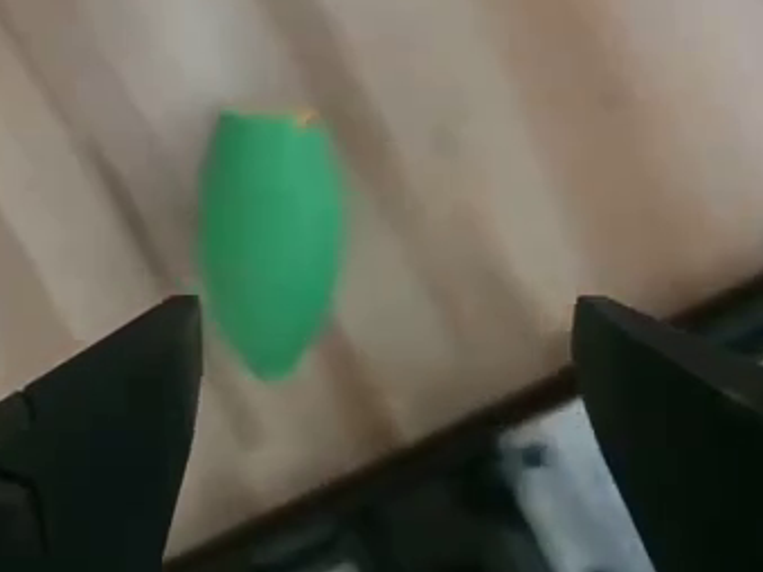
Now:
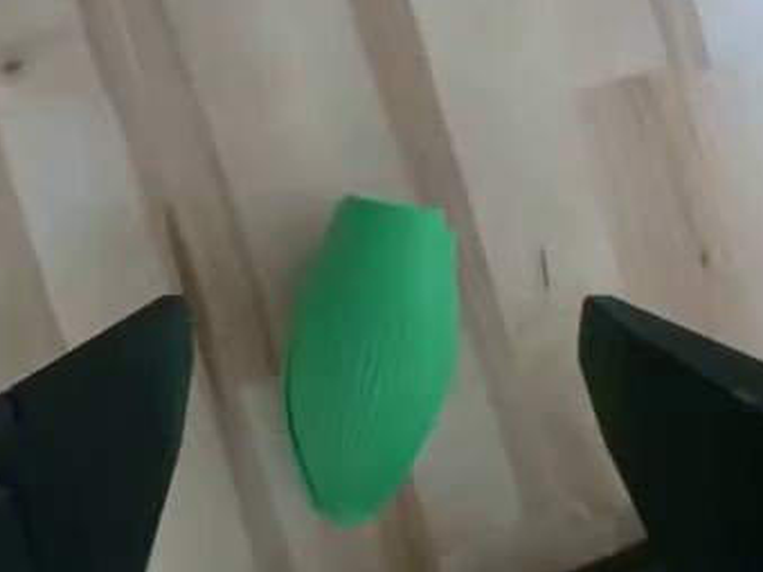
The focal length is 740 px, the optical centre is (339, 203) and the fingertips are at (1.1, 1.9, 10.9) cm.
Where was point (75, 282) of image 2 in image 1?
[34, 218]
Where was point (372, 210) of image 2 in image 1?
[242, 126]
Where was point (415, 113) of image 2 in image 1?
[298, 15]
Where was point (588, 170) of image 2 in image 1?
[481, 31]
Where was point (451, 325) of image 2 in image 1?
[334, 213]
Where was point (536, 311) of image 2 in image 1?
[444, 172]
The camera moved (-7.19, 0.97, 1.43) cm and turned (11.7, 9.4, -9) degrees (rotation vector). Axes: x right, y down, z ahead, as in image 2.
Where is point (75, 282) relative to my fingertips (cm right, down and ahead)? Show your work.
Same point in image 1: (34, 218)
Lens distortion: small
With the camera's turn undone = (34, 218) rotated by (-11.7, -9.4, 9) degrees = (-139, 316)
Parallax in x = -139 - 75 = -214 px
Pixels from centre = -139 - 339 = -478 px
Depth = (focal length * move right - pixels from centre * move ahead) / parallax = (740 * (-7.19) - (-478) * 1.43) / (-214) = (-5320.6 - (-683.54)) / (-214) = -4637.06 / (-214) = 21.7 cm
Right of the camera = (x - centre x) * depth / focal length = (75 - 339) * 21.7 / 740 = -7.7 cm
Down from the camera = (y - centre y) * depth / focal length = (282 - 203) * 21.7 / 740 = 2.3 cm
Offset = (right, down, depth) - fingertips = (-7.7, 2.3, 21.7) - (1.1, 1.9, 10.9) = (-8.8, 0.4, 10.8) cm
Between the fingers? no
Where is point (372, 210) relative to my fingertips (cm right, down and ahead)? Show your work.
Same point in image 1: (242, 126)
Lens distortion: small
With the camera's turn undone = (242, 126) rotated by (-11.7, -9.4, 9) degrees = (117, 253)
Parallax in x = 117 - 372 = -255 px
Pixels from centre = 117 - 339 = -222 px
Depth = (focal length * move right - pixels from centre * move ahead) / parallax = (740 * (-7.19) - (-222) * 1.43) / (-255) = (-5320.6 - (-317.46)) / (-255) = -5003.14 / (-255) = 19.6 cm
Right of the camera = (x - centre x) * depth / focal length = (372 - 339) * 19.6 / 740 = 0.9 cm
Down from the camera = (y - centre y) * depth / focal length = (210 - 203) * 19.6 / 740 = 0.2 cm
Offset = (right, down, depth) - fingertips = (0.9, 0.2, 19.6) - (1.1, 1.9, 10.9) = (-0.2, -1.7, 8.7) cm
Between the fingers? no
